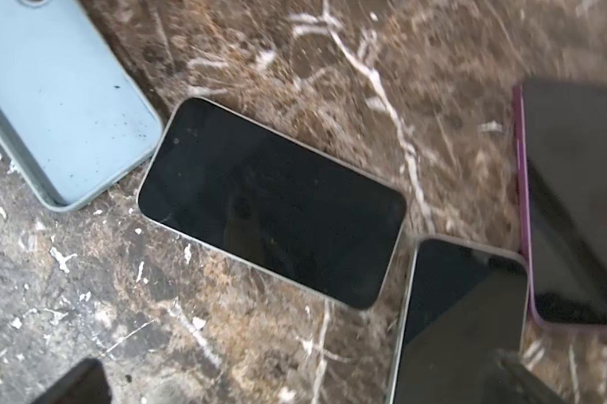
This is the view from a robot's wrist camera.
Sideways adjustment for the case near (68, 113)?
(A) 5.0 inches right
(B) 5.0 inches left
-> B
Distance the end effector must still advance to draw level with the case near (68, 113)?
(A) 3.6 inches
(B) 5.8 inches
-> B
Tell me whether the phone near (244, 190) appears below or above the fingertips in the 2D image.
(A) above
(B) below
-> A
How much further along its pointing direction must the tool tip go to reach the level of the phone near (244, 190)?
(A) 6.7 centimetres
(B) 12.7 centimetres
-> B
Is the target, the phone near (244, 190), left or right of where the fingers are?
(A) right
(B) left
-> B
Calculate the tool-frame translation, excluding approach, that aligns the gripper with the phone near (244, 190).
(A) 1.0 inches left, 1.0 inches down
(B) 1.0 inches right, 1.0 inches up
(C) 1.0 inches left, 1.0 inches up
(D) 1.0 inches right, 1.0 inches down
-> A
